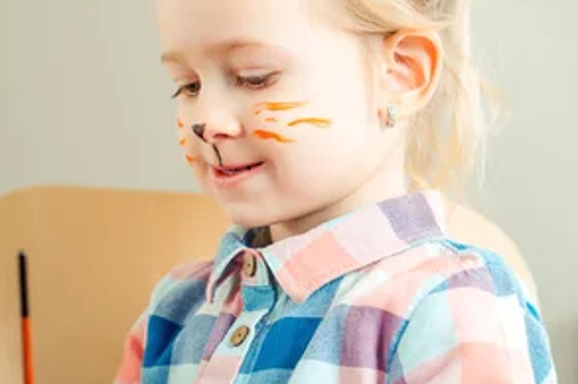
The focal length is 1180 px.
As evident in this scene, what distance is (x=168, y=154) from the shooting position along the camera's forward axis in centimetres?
241

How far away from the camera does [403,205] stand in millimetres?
549

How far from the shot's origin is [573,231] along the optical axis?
2609mm

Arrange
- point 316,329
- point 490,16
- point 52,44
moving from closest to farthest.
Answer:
point 316,329 < point 490,16 < point 52,44

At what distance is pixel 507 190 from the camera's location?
2563 mm

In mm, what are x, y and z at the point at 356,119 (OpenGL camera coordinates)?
(30, 32, -526)

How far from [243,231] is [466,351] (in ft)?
0.58

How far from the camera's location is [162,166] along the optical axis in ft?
8.00

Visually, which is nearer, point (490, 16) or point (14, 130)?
point (490, 16)

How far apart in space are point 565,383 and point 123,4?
4.20 ft

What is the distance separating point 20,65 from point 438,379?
6.72ft

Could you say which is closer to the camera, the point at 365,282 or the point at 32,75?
the point at 365,282

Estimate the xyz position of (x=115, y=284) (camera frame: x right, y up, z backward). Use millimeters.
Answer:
(-107, -57, -735)

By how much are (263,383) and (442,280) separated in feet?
0.29

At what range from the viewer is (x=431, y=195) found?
56 cm

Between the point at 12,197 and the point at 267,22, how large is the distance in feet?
1.02

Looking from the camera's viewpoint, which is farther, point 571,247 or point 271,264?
point 571,247

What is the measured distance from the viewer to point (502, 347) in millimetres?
466

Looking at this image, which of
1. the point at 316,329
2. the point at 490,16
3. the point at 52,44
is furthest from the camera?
the point at 52,44

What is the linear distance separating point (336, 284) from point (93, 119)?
1.96 metres

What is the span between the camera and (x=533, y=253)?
8.48ft

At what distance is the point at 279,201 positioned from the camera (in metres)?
0.52

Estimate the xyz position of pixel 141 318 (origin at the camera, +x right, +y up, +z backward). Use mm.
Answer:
(-81, -69, -650)
